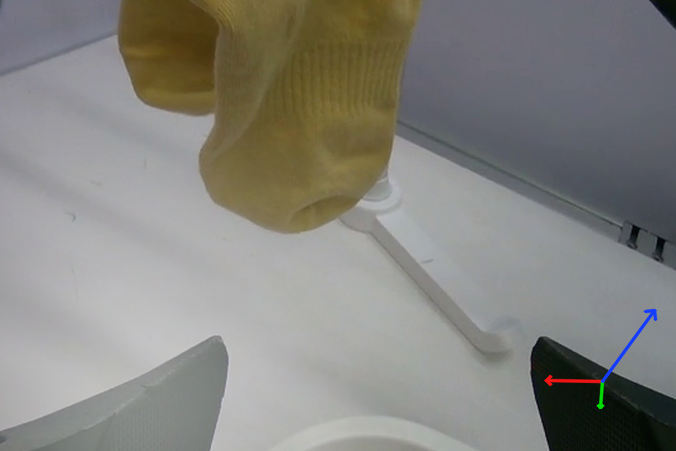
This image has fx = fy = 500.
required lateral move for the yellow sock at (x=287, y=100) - left
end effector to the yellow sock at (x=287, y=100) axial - 56 mm
